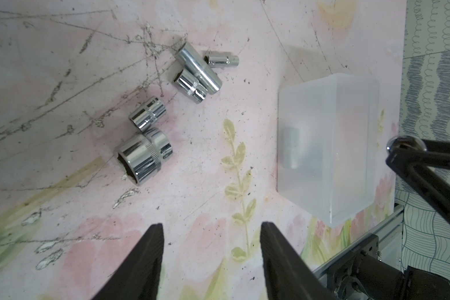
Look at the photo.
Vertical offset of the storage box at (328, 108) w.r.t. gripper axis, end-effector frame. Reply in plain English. Moving 0.015 meters up aligns it.
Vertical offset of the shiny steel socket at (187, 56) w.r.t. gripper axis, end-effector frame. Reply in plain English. Moving 0.062 meters up aligns it.
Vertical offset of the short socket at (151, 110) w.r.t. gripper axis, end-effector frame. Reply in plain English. Moving 0.030 meters up aligns it.
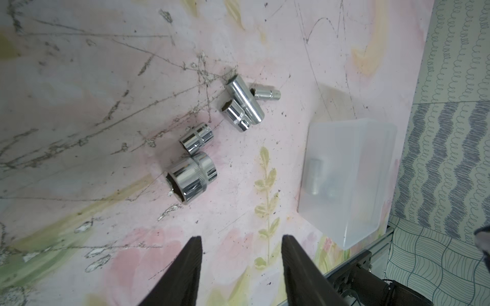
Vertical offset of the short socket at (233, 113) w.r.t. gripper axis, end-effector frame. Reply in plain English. Moving 0.045 meters up aligns it.
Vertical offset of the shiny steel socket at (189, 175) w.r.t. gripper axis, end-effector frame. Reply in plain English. Moving 0.014 meters up aligns it.
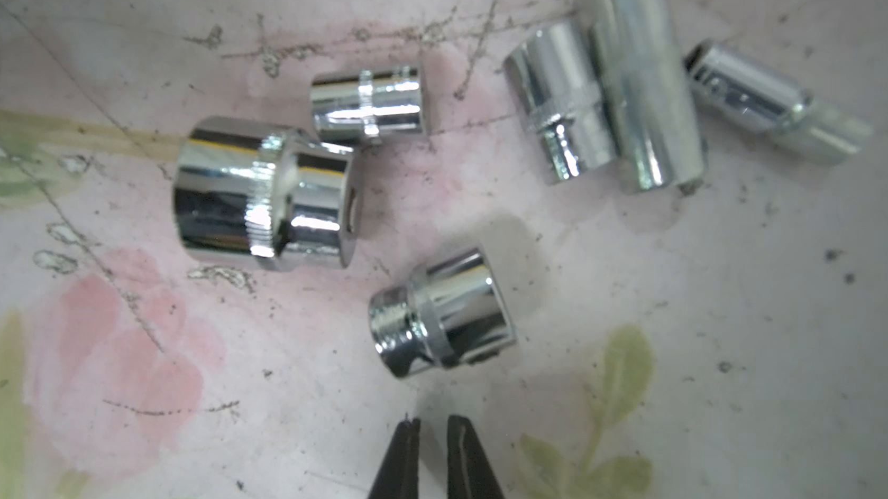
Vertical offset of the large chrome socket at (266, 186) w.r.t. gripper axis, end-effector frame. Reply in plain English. Moving 0.065 meters up aligns it.
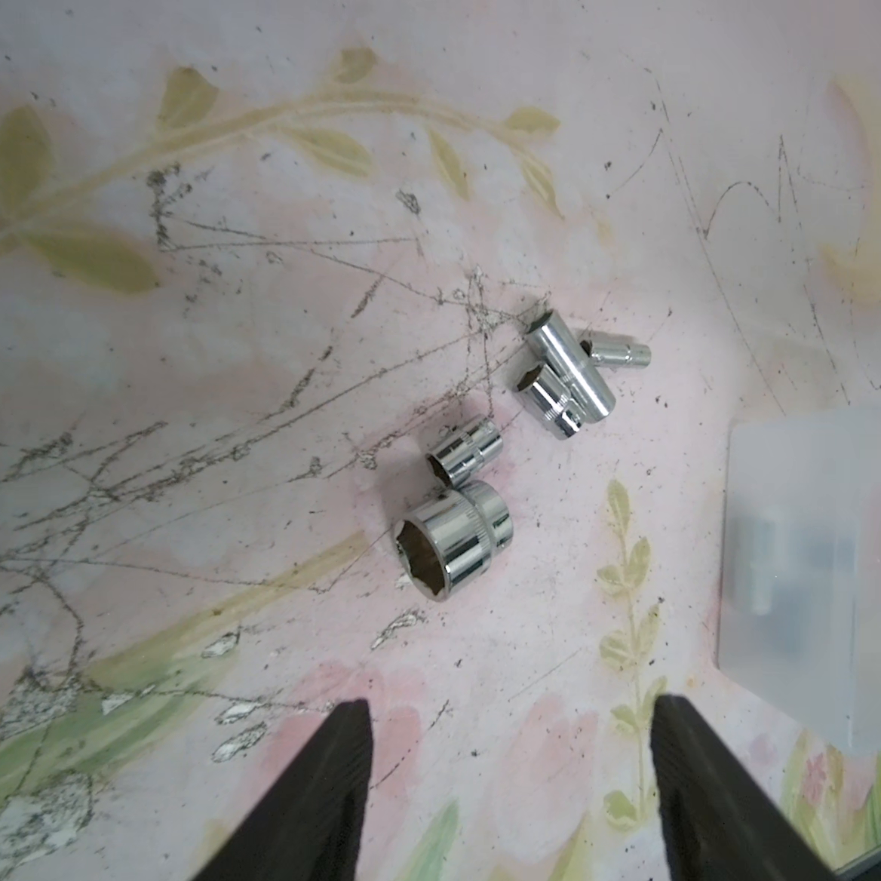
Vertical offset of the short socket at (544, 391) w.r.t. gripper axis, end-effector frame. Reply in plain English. Moving 0.014 meters up aligns it.
